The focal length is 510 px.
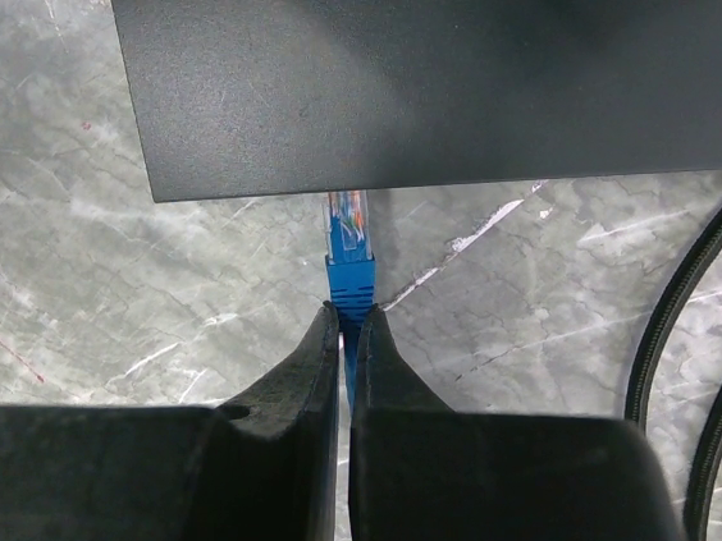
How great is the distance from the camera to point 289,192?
0.121 metres

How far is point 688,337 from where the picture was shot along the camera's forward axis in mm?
153

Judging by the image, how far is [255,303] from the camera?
0.159m

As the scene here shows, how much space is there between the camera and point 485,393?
0.542ft

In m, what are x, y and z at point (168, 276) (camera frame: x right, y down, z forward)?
(-0.060, 0.002, 0.157)

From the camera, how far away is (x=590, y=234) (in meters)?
0.144

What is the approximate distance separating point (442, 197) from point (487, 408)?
73 mm

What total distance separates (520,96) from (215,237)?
3.70 inches

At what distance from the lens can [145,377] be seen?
17.2 centimetres

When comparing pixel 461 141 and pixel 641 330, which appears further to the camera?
pixel 641 330

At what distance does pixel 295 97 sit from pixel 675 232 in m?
0.113

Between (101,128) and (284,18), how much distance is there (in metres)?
0.069

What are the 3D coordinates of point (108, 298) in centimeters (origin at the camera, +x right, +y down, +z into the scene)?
(-8.1, 0.9, 16.2)

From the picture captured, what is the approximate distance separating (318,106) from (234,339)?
0.278 ft

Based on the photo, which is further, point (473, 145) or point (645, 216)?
point (645, 216)

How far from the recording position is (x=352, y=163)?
116 mm

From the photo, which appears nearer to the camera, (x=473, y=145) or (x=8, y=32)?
(x=473, y=145)

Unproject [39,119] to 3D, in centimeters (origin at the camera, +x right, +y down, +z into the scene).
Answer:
(-9.1, -4.3, 14.2)

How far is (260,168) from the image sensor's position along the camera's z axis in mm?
118

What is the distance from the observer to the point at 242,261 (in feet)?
0.505

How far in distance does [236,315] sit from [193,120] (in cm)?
6.7
